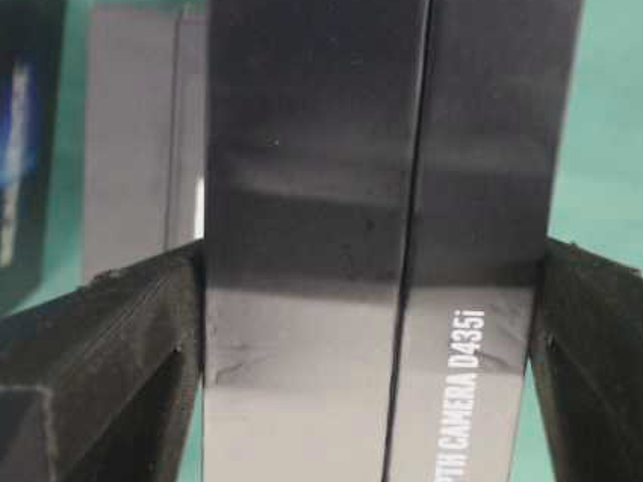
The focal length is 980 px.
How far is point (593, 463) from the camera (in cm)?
12.2
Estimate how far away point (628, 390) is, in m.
0.10
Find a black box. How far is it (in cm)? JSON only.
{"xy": [391, 204], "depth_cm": 14.1}
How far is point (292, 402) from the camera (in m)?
0.15
